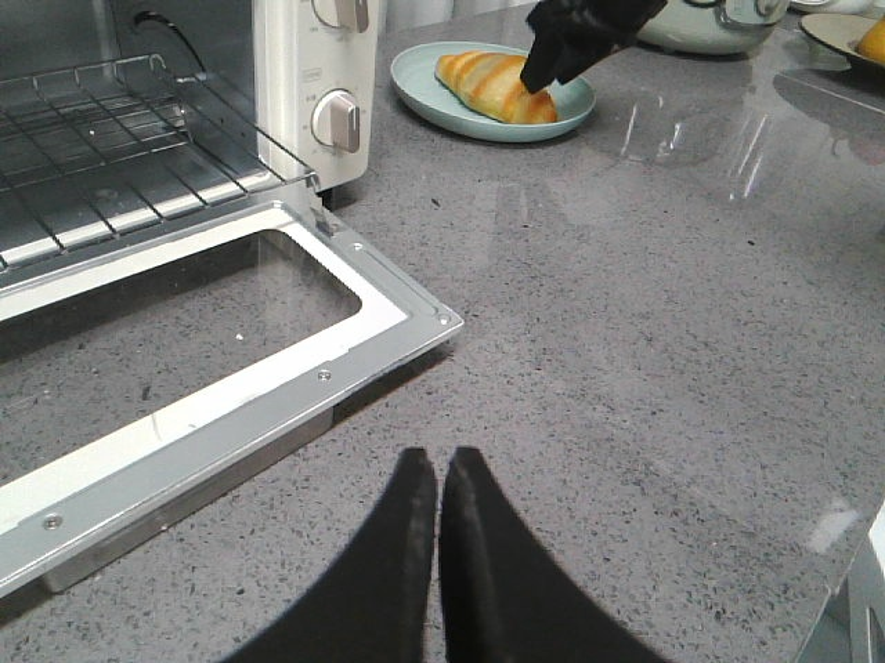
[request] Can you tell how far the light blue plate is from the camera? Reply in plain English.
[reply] 0.682 metres, roughly.
